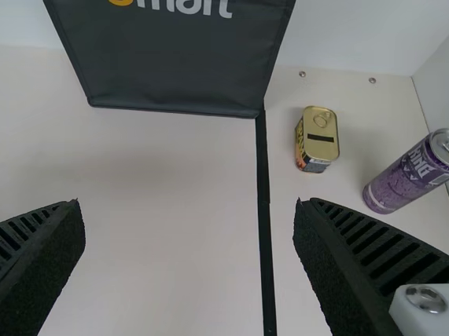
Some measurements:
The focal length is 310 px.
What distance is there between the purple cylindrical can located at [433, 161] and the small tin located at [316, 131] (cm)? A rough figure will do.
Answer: approx. 17 cm
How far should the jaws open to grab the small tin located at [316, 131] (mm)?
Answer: approx. 63 mm
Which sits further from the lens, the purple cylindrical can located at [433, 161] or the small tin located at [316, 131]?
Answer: the small tin
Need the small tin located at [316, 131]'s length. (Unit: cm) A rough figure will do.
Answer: approx. 11 cm
